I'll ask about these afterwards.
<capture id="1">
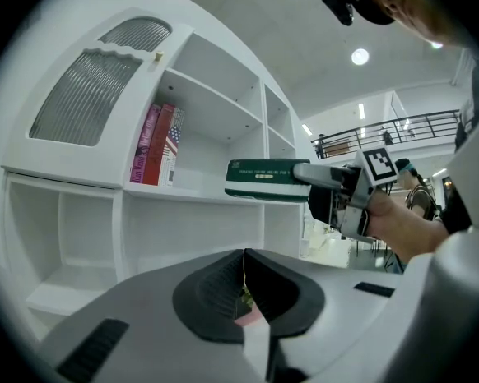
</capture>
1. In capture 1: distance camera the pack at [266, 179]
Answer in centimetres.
21.8
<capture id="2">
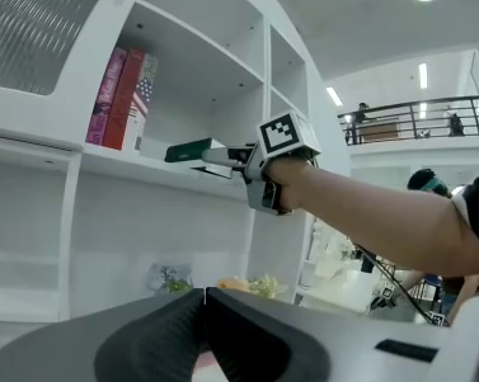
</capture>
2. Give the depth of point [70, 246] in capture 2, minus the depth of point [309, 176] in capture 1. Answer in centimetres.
19.3
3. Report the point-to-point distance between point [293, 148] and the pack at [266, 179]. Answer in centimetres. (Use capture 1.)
54.7
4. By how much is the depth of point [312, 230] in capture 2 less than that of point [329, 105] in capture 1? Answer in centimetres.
205.7
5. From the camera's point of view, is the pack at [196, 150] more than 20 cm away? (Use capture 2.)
Yes.
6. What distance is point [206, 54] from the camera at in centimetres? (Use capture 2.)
41.7
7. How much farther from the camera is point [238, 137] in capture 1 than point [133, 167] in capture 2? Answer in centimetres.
25.8
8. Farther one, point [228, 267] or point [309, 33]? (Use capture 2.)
point [309, 33]
